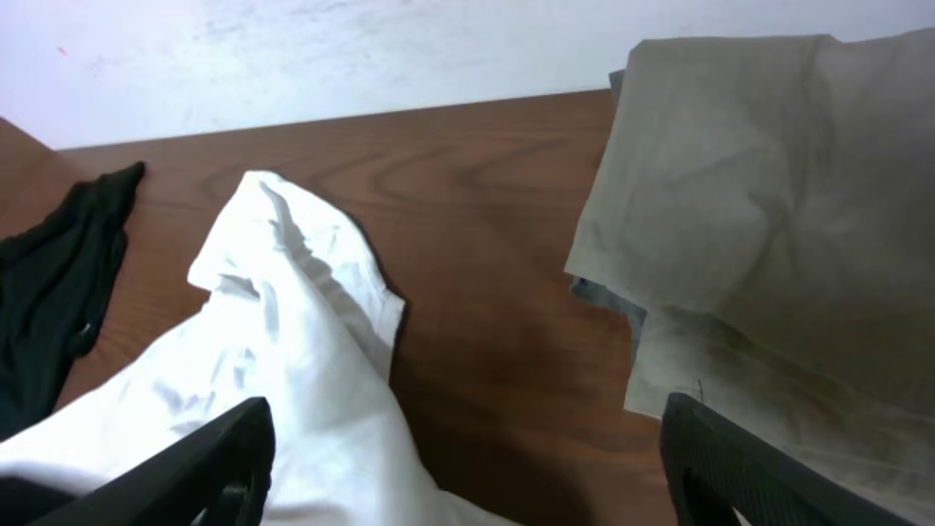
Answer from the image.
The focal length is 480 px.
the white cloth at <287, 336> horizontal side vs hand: left
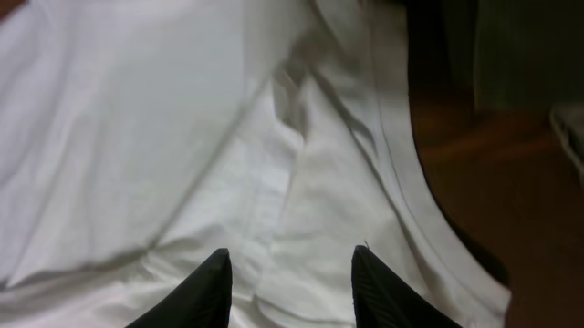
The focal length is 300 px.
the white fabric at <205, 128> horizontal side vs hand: left
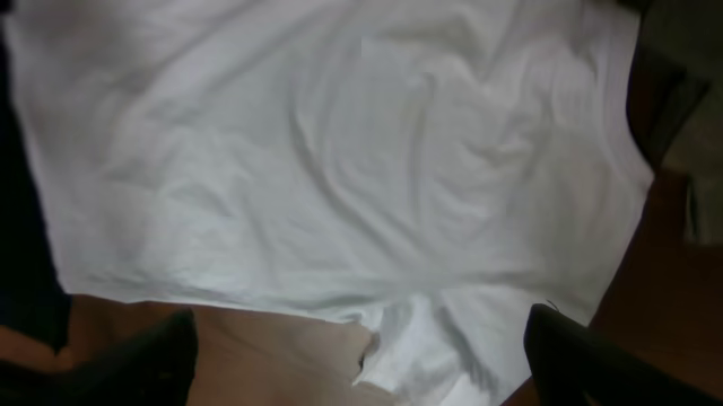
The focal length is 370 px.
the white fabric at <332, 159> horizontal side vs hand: left
